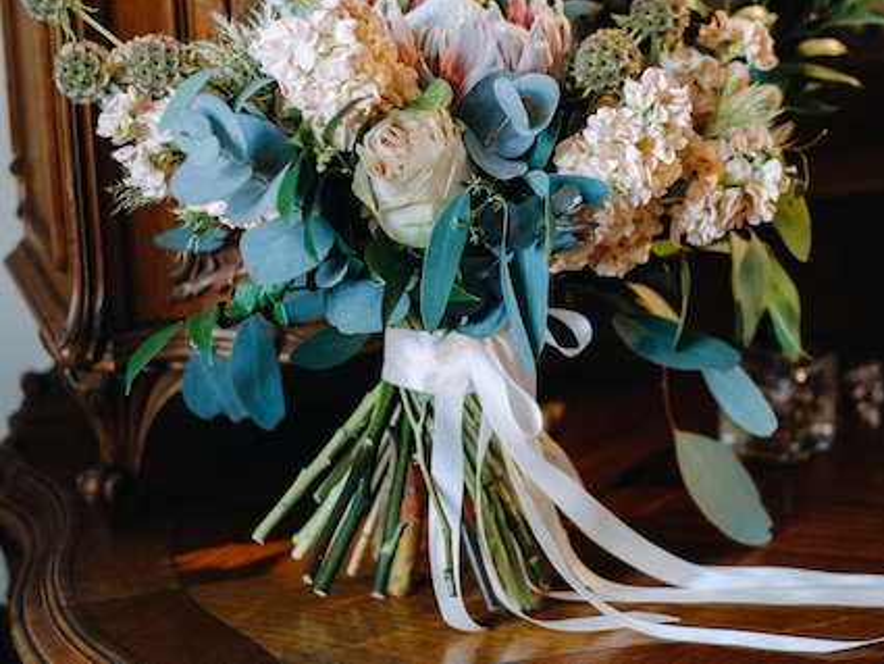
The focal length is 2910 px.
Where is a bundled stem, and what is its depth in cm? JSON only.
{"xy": [390, 511], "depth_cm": 147.2}
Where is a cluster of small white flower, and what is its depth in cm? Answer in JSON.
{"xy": [683, 150], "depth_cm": 140.1}
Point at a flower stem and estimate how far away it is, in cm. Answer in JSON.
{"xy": [350, 498], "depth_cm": 148.1}
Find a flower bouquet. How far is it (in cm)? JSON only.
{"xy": [494, 246], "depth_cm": 138.3}
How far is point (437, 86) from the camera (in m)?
1.339
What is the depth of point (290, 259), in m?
1.354
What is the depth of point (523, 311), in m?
1.381
